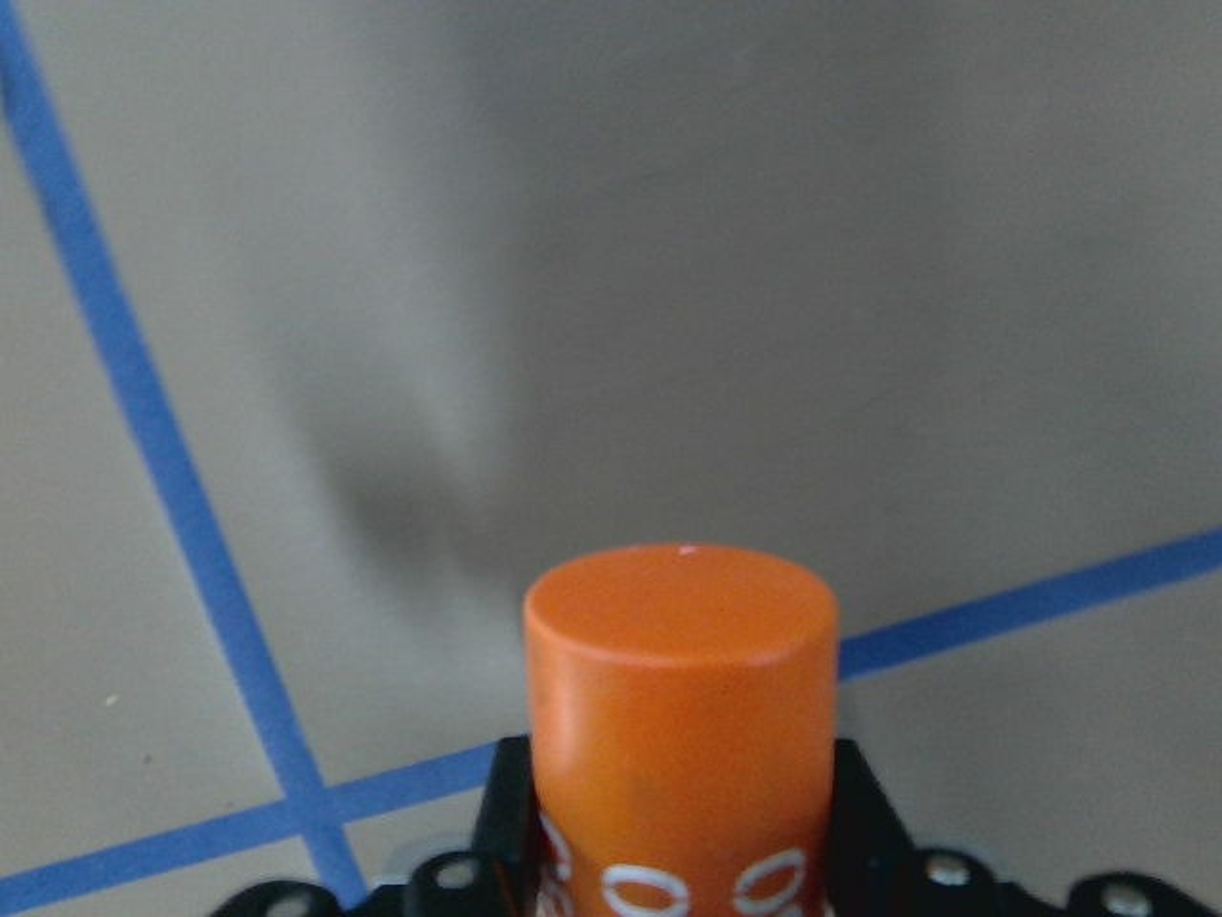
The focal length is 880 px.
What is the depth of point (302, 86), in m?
0.17
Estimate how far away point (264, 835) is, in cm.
20.6
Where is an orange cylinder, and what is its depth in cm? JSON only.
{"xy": [680, 660], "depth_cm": 11.7}
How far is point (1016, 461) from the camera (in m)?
0.19
